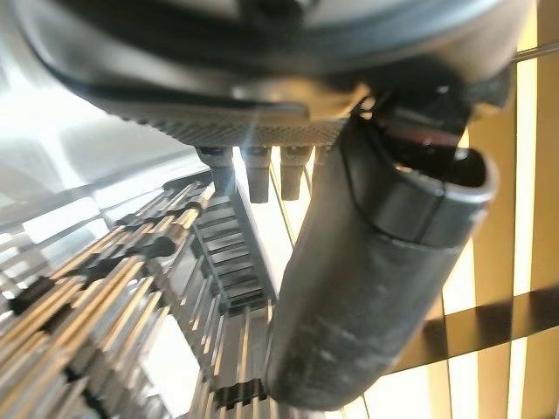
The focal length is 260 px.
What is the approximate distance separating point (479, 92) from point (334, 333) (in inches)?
2.34

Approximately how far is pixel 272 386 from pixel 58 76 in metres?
0.095

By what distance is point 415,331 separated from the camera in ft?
0.203

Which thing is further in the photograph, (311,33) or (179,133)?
(179,133)

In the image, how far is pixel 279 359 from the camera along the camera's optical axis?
7.5 cm

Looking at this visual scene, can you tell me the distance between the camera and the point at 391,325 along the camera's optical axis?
5.9 centimetres

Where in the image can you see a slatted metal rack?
(105, 296)

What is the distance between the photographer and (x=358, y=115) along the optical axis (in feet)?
0.180

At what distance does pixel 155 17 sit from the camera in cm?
4.0

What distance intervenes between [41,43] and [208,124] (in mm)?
33

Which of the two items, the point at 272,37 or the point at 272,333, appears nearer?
the point at 272,37

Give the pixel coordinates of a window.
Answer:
[534,263]

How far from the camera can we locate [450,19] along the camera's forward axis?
41 mm

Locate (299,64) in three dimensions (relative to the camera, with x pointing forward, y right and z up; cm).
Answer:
(4.5, 0.1, 2.7)

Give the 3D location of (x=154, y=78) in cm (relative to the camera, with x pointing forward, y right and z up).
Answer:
(4.7, -2.4, 2.5)

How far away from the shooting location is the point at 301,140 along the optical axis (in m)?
0.078

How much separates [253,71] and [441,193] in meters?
0.038

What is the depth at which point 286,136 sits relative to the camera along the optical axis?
0.076 meters

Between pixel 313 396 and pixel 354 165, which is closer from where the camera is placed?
pixel 354 165
